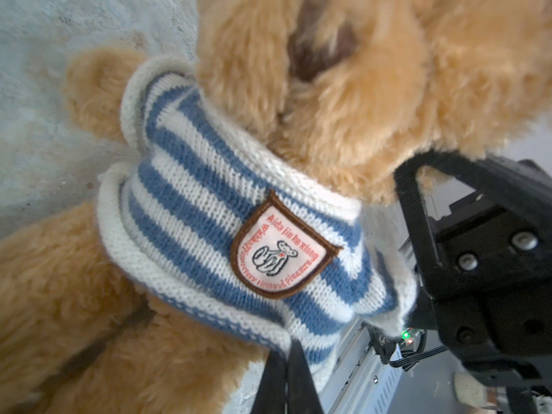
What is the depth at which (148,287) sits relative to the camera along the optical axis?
0.274 ft

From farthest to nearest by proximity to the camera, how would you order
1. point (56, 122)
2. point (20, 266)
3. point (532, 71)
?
point (56, 122)
point (20, 266)
point (532, 71)

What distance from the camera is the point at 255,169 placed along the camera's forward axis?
0.076 m

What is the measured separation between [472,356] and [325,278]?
0.278ft

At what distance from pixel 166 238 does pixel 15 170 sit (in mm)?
117

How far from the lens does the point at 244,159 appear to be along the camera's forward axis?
0.077 meters

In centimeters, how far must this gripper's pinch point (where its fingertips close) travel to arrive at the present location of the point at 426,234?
7.8

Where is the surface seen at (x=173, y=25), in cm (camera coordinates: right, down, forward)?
(-9.4, -15.7, 22.8)

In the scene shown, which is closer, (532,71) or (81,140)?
(532,71)

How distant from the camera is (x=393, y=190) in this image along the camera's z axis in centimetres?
9.6

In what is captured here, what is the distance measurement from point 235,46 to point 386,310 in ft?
0.351

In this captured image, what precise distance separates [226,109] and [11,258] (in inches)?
3.80

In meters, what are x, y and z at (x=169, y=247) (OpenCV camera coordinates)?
(-0.038, 0.014, 0.085)

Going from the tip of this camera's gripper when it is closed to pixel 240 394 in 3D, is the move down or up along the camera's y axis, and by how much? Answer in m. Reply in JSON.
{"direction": "down", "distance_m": 0.087}

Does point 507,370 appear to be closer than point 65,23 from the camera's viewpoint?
Yes

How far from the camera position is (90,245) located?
0.099m

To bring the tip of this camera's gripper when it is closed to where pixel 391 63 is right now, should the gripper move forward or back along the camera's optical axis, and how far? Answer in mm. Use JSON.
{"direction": "back", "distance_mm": 25}

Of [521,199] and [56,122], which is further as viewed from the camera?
[56,122]

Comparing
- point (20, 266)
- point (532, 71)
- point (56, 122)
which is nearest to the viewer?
point (532, 71)

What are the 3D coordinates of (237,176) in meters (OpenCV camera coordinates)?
(-0.013, -0.009, 0.078)

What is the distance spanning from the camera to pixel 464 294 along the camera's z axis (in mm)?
101

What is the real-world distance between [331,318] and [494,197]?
7.3 cm

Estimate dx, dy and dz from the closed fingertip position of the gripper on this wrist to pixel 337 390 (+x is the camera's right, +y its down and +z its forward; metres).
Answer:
(0.069, 0.144, 0.164)

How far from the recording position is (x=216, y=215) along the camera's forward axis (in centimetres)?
8.2

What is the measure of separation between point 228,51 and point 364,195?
0.062m

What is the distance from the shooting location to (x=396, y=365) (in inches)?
13.67

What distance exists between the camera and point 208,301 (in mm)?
82
